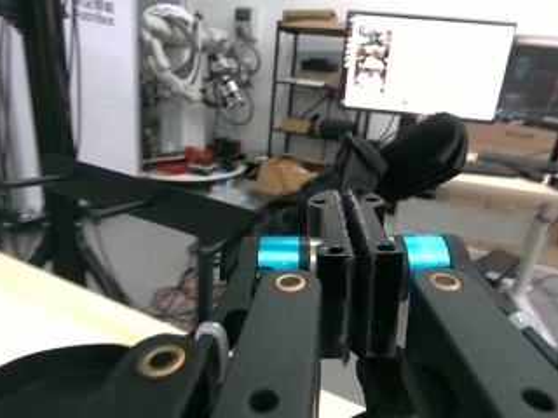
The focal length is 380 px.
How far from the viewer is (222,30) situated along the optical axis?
322.3cm

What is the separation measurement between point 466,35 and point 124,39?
168.5 cm

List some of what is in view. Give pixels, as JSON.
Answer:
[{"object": "dark headphones", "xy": [422, 152]}]

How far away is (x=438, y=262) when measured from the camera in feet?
0.267

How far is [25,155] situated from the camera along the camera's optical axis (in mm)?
1566

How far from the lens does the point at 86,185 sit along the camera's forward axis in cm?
23.8

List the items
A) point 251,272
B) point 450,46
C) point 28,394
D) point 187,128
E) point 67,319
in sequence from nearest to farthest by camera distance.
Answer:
1. point 251,272
2. point 28,394
3. point 67,319
4. point 450,46
5. point 187,128

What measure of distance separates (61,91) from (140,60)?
1517 mm

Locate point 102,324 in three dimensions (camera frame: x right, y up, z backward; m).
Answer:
(-0.193, -0.127, -0.426)

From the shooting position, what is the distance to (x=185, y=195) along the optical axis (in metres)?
0.212

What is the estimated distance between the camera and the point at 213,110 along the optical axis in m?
3.284

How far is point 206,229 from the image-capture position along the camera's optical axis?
0.685ft

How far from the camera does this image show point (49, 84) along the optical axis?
44.76 inches

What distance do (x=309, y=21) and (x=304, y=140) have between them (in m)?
0.912

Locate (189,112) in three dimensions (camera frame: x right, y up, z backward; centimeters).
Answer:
(-67.4, 73.1, -290.7)

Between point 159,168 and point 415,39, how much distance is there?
198.6 cm

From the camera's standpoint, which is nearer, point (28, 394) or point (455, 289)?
point (455, 289)

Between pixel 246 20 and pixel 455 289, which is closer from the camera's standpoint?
pixel 455 289
